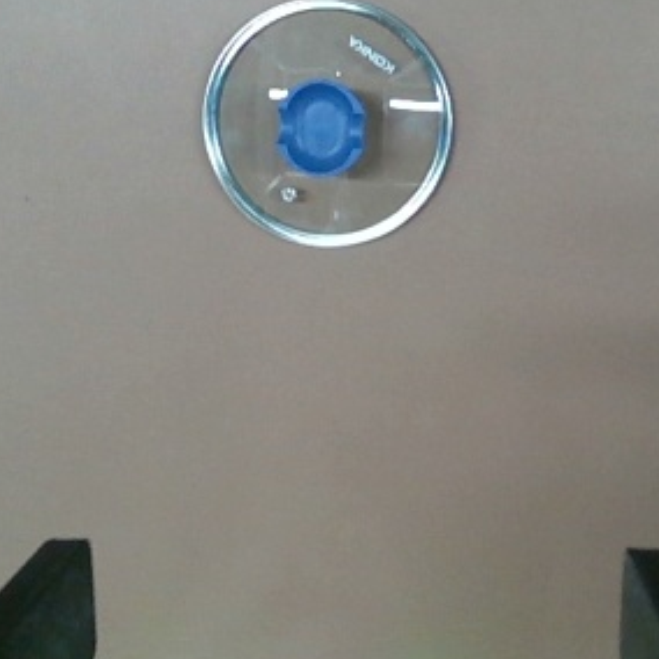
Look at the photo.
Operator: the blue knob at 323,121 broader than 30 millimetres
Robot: yes
